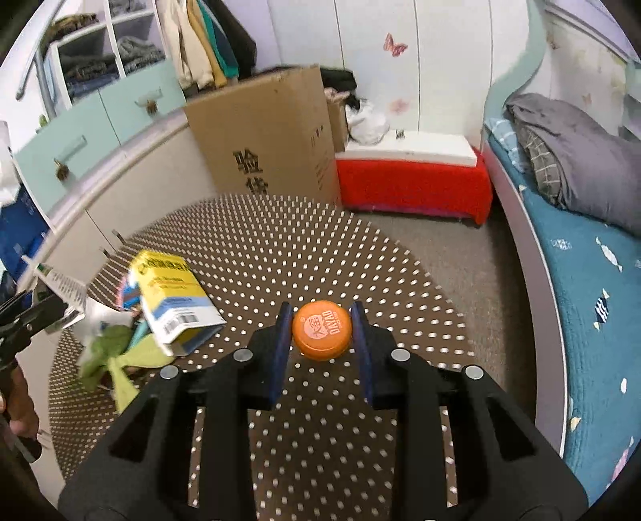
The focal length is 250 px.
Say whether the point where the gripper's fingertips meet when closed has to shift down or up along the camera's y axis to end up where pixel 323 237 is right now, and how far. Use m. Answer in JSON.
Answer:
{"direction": "up", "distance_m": 0.047}

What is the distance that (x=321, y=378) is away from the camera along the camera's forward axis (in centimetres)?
16.7

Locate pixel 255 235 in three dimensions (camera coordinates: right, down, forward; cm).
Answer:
(-8.1, -1.5, 29.4)

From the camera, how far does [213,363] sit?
184mm

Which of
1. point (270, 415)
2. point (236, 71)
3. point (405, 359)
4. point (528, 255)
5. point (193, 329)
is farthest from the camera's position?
point (236, 71)

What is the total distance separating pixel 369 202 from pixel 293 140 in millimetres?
619

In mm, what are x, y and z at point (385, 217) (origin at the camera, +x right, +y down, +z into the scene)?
(349, -168, 1333)

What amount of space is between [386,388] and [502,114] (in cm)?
147.0

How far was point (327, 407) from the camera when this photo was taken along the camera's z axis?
15.0cm

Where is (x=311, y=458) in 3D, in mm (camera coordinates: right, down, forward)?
(-7, 145, 123)

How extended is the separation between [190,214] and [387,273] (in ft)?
1.03

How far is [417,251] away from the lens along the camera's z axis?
1.13 m

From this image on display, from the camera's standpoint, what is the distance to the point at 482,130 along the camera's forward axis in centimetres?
104.8

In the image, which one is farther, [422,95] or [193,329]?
[422,95]

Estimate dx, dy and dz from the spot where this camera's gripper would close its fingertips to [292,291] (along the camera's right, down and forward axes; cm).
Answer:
(-2.9, 0.5, 9.8)

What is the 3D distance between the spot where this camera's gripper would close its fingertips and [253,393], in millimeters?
70

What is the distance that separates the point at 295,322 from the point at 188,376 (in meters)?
0.06

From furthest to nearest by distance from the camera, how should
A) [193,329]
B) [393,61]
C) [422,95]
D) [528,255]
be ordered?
[422,95]
[393,61]
[528,255]
[193,329]

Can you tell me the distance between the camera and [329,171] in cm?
101.2

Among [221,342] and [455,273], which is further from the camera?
[455,273]

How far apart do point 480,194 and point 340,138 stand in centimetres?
73.9

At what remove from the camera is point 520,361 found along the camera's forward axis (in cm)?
64.8

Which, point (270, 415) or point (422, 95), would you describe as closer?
point (270, 415)

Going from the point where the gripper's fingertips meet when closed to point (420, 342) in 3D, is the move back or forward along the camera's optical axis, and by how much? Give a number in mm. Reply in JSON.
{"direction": "forward", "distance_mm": 42}

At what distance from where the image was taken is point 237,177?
901 mm

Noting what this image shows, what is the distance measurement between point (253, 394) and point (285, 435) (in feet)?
0.39

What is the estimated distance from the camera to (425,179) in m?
1.06
